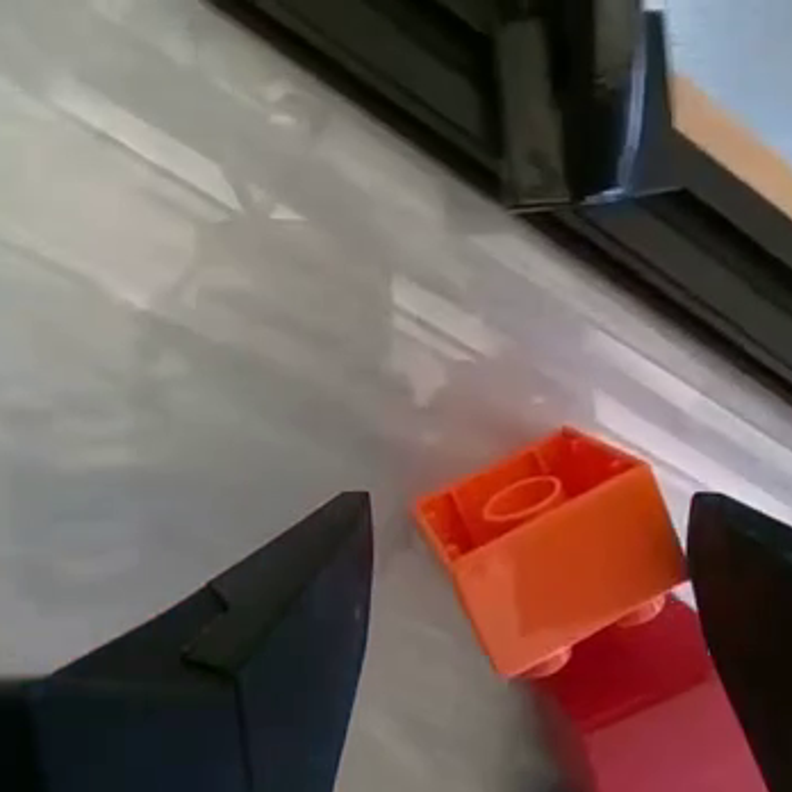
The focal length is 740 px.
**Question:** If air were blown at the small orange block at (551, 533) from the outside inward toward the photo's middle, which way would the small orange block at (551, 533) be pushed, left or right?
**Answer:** left

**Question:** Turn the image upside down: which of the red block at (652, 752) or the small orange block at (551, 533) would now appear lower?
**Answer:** the small orange block

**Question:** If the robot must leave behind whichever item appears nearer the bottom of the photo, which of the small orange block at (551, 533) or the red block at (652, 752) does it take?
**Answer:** the small orange block

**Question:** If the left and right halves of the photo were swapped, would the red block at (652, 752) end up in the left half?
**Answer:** yes

